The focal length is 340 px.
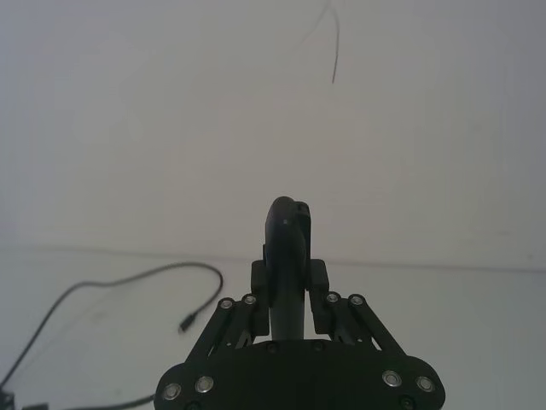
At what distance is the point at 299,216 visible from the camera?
0.515 feet

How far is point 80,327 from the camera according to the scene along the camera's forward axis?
503mm

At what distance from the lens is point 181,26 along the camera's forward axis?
0.55 meters

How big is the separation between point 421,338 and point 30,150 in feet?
2.70

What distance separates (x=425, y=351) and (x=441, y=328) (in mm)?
54

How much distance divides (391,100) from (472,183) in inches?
7.51

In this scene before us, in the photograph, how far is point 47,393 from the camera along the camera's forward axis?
402 millimetres

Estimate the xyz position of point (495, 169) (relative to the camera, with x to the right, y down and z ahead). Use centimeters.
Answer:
(34.9, -5.6, 52.6)

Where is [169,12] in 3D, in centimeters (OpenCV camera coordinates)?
(-17.4, -31.9, 55.0)

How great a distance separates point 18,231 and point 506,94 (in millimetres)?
1044

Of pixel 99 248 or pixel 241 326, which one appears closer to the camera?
pixel 241 326

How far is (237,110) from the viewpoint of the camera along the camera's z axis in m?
0.58

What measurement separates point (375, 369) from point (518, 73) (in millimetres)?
540

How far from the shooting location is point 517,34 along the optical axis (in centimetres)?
45.6

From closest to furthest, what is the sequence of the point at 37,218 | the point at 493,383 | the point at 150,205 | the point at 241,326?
the point at 241,326 < the point at 493,383 < the point at 150,205 < the point at 37,218

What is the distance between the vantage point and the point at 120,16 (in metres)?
0.57

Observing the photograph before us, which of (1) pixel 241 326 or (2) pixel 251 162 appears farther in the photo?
(2) pixel 251 162

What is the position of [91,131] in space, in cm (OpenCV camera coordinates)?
(-36.3, -14.6, 66.0)

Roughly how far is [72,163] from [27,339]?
36.1 centimetres

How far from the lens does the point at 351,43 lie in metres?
0.50

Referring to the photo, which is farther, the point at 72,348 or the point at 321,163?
the point at 321,163

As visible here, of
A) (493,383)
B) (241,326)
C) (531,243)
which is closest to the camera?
(241,326)

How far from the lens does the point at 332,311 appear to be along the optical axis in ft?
0.48
